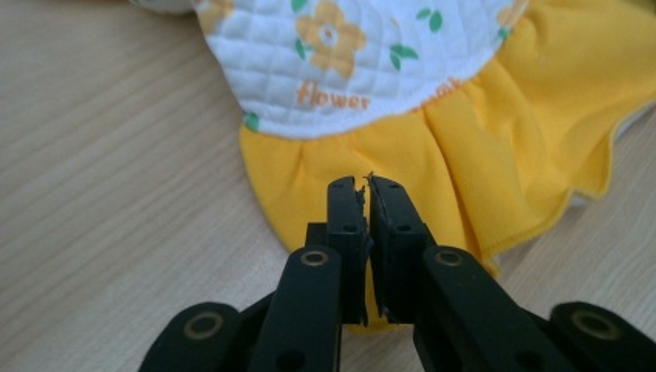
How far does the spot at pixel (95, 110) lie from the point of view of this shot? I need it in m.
0.143 m
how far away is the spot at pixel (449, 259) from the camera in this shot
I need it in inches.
2.9 in
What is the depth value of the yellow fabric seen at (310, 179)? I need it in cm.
11.5 cm
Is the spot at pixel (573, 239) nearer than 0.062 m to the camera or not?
no
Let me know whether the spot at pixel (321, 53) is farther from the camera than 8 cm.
yes
